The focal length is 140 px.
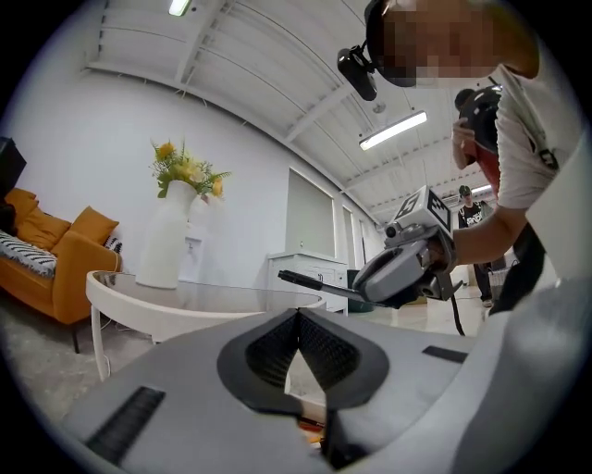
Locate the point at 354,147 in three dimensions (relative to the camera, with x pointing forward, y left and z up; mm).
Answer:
(2381, -1148, 1795)

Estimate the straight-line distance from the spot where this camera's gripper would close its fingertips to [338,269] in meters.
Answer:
1.757

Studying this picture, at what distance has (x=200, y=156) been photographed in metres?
1.274

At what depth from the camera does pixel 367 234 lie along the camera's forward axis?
4439 millimetres

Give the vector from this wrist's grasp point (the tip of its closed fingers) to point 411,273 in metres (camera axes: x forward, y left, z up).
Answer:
(0.021, -0.122, 0.013)

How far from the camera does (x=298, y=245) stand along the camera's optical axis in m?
2.169

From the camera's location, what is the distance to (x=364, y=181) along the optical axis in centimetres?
302.5

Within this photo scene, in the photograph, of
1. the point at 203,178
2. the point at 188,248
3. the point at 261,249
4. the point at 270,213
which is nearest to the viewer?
the point at 203,178

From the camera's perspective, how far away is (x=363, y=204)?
169.53 inches

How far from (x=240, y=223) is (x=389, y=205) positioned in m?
4.559

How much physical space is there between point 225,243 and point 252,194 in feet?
2.343

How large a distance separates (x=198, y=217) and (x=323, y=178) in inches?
111.59

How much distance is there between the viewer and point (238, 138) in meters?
1.676

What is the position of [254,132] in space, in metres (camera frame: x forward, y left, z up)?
(1.926, 0.688, 1.723)

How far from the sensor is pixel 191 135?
1.218 m

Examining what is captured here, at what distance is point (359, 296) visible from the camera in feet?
0.499

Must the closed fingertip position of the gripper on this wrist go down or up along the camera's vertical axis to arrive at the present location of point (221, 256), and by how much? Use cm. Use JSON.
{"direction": "down", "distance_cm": 13.4}

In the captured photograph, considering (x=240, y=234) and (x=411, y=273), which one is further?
(x=240, y=234)

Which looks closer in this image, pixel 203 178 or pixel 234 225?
pixel 203 178

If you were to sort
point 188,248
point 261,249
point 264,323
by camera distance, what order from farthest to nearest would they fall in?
point 261,249 → point 188,248 → point 264,323

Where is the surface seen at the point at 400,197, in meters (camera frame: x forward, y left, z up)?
(3.798, -3.302, 1.290)

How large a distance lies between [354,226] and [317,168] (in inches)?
86.44

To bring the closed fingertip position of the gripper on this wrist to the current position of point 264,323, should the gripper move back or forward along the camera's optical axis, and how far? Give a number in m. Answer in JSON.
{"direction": "back", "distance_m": 0.026}

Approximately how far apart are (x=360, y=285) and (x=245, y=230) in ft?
4.953

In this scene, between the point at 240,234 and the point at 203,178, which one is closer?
the point at 203,178

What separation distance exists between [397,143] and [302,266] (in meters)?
3.041

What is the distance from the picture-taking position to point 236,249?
1.393 m
